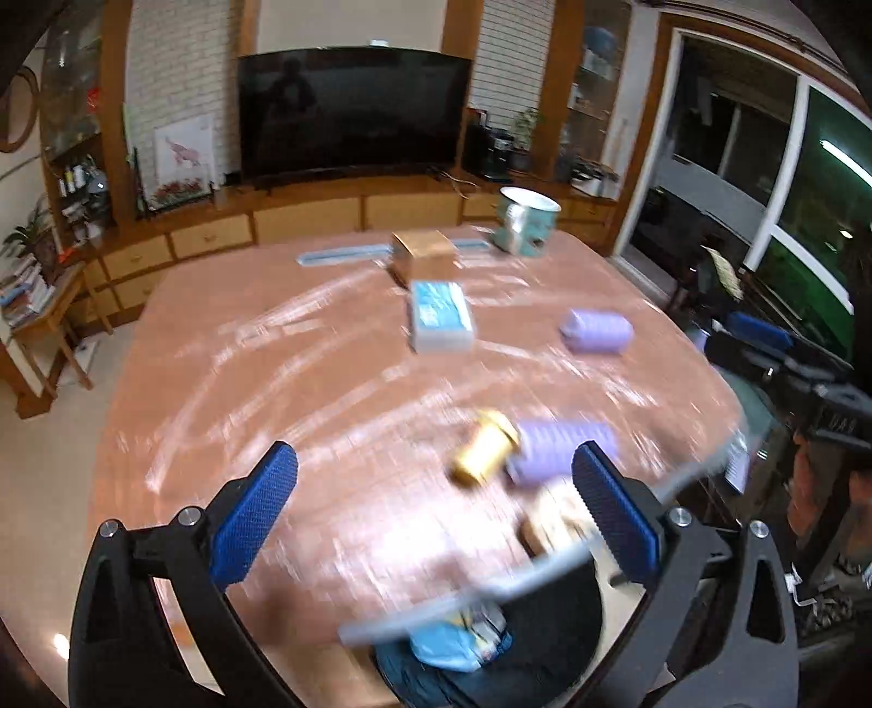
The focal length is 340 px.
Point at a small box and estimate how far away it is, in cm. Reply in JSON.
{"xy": [419, 254], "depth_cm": 33.5}
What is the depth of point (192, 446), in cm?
19.6
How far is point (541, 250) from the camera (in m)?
0.462
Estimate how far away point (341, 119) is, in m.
1.348
